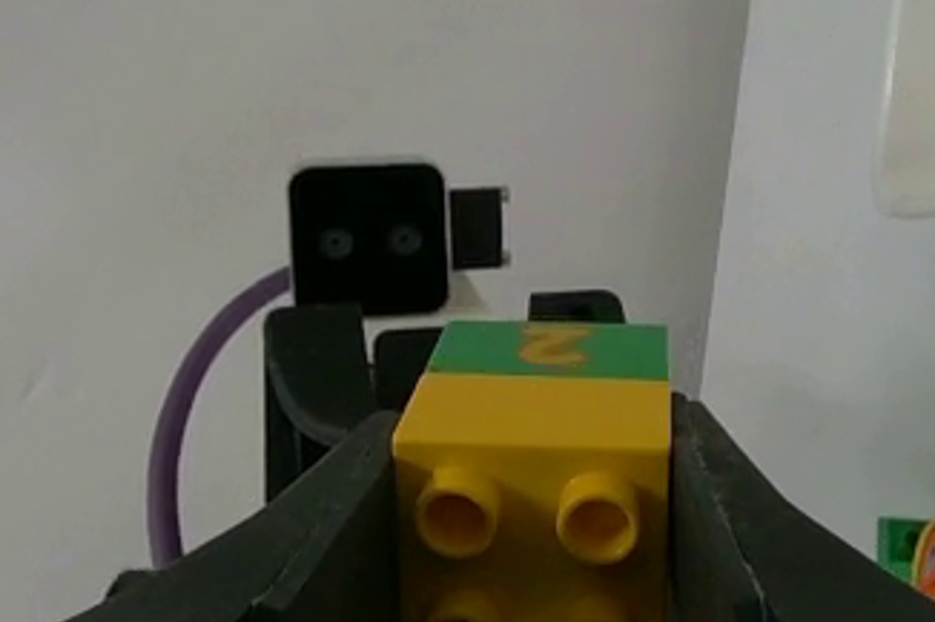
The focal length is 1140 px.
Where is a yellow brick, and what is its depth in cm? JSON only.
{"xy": [529, 474], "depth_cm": 12.4}
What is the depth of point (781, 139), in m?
0.67
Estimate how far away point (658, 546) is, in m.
0.13
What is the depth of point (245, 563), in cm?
9.2
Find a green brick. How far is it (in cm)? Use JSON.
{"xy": [477, 345], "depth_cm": 15.4}
